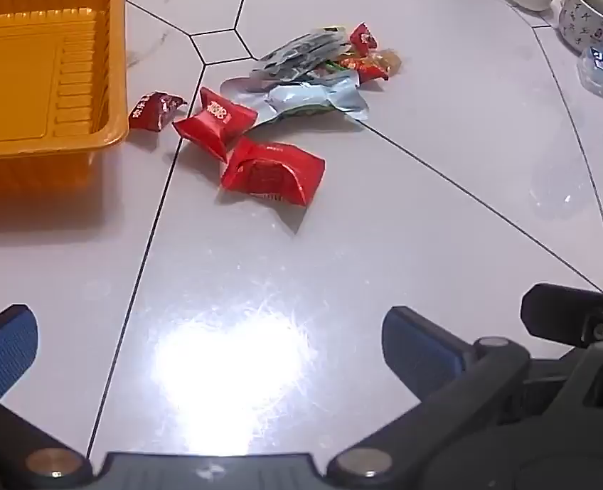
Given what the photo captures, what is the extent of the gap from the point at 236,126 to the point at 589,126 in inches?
15.55

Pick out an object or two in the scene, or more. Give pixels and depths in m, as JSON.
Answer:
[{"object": "white round table", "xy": [365, 265], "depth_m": 0.360}, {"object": "small dark red candy", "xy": [153, 109], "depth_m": 0.371}]

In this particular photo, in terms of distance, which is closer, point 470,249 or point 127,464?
point 127,464

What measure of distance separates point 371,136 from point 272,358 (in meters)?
0.207

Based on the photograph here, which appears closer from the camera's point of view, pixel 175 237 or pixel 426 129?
pixel 175 237

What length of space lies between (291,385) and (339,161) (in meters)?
0.179

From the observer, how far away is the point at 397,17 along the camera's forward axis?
1.768 feet

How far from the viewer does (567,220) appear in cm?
42.6

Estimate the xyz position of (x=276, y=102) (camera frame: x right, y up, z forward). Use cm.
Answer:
(-1.8, 10.8, 39.5)

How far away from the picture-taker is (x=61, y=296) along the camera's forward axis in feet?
0.979

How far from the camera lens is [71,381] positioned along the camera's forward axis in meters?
0.274

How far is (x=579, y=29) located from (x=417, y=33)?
23.9 cm

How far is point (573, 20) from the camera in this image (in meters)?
0.567

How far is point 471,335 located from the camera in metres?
0.348

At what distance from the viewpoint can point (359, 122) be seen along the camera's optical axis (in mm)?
432

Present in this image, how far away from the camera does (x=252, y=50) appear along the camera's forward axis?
457 millimetres

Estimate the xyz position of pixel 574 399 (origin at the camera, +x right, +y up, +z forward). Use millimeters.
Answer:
(46, -26, 77)
